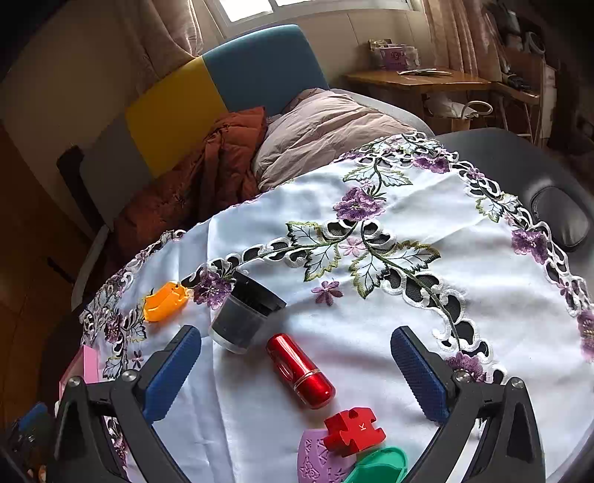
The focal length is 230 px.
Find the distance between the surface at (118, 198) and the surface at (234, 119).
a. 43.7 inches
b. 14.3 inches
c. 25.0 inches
c. 25.0 inches
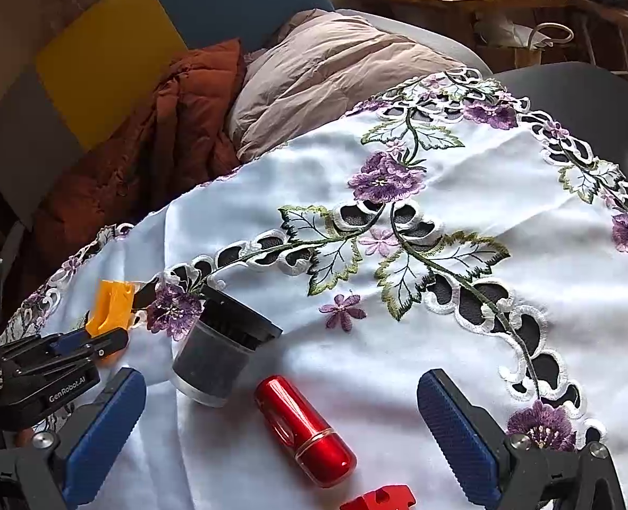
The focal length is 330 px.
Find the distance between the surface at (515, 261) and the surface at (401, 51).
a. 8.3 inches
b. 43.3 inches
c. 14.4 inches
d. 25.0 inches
c. 14.4 inches
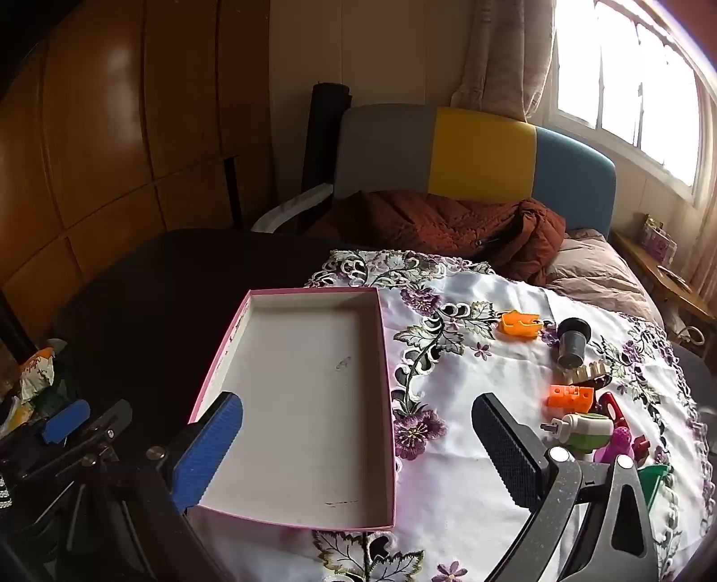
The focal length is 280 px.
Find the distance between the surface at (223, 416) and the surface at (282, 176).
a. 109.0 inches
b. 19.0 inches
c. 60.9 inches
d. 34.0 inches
c. 60.9 inches
